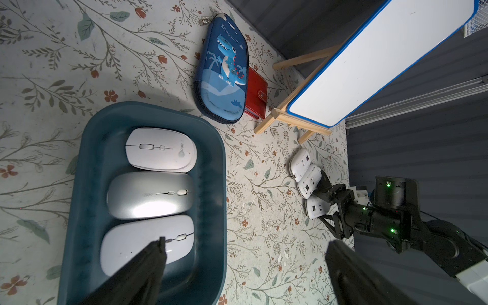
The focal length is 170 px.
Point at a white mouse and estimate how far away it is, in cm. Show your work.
Pixel: (160, 149)
Edge pixels: (159, 170), (162, 128)
Apparent size = sqrt((162 - 159)^2 + (170 - 128)^2) = 42 px
Actual size ≈ 5.6 cm
Depth = focal length * actual size / apparent size = 170 * 5.6 / 42 = 22.7 cm
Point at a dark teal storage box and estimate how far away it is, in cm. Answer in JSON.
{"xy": [194, 277], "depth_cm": 26.5}
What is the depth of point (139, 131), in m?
0.23
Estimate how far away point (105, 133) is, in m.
0.21
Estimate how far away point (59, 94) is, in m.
0.20
